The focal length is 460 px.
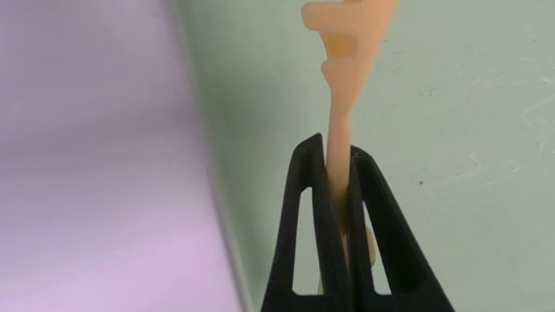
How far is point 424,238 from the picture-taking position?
0.670 ft

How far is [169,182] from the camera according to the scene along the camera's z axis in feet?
0.674

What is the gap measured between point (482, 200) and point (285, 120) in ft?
0.314

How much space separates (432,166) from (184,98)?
0.112 metres

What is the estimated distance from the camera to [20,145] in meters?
0.204

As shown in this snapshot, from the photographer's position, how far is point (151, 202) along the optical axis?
0.207 m

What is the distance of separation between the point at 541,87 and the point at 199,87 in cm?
14.6

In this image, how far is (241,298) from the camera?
21.5cm

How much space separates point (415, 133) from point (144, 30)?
0.123m

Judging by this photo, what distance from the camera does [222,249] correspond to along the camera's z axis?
21.0 cm

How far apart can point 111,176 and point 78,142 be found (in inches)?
0.79

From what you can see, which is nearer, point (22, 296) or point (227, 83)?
point (227, 83)

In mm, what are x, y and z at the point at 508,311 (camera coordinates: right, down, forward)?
(111, 75, 211)

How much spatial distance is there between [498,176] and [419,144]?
0.130 feet

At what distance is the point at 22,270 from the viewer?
0.215m

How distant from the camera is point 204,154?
0.203m

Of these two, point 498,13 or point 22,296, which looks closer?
point 498,13

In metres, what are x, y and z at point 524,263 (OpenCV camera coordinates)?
(0.116, 0.050, 0.206)

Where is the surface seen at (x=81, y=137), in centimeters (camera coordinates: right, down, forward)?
(-8.5, -0.8, 20.3)

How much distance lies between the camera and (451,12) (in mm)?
186
